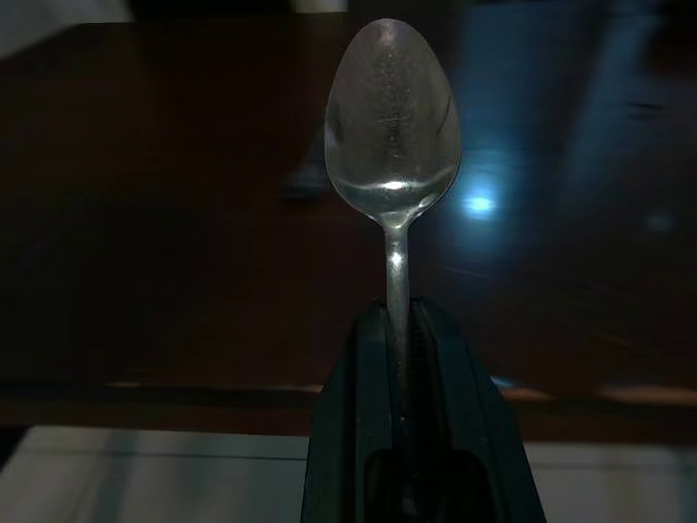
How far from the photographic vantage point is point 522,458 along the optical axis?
0.220 feet

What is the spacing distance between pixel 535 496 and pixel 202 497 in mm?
913

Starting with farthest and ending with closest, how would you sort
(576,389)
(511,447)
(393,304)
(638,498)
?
(638,498) → (576,389) → (393,304) → (511,447)

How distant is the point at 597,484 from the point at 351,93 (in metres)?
0.95

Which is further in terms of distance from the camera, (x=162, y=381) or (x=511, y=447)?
(x=162, y=381)

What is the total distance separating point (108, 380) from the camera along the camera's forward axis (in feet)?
0.69

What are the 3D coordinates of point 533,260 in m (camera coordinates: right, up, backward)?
(0.103, -0.003, -0.243)

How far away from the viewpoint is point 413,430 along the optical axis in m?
0.08

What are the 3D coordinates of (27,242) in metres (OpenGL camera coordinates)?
(-0.219, 0.010, -0.304)

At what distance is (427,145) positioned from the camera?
126 millimetres

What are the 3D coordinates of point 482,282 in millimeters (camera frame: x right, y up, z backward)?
(72, -14, -233)

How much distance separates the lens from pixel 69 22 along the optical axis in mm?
856

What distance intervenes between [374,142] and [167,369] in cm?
15.4

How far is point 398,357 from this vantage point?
3.81 inches

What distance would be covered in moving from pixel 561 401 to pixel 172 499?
0.86 meters

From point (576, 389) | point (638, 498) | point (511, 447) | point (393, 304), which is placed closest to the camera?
point (511, 447)

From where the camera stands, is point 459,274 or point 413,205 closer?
point 413,205

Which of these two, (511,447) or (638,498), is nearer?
(511,447)

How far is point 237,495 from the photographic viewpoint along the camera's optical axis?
81.6 cm

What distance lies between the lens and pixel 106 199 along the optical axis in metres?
0.34

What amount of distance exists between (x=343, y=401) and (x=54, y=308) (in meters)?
0.24

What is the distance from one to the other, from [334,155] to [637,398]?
16.0 centimetres

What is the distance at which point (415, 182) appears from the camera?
124 millimetres
